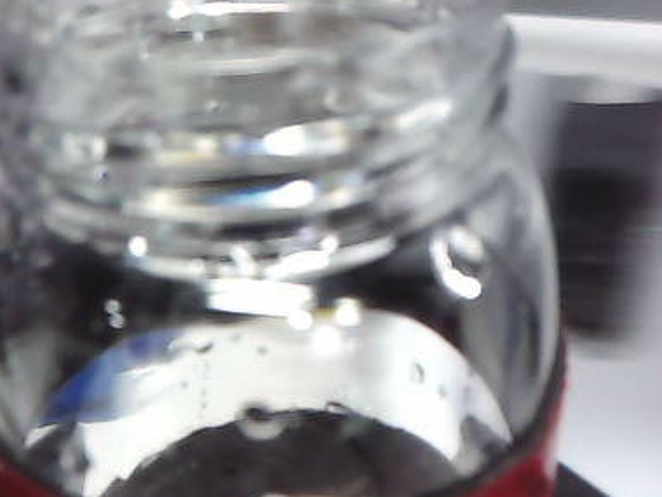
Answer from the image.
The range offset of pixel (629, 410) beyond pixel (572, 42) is 2.9 inches.
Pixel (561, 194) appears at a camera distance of 9.5 inches.
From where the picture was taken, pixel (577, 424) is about 12.1 inches away.
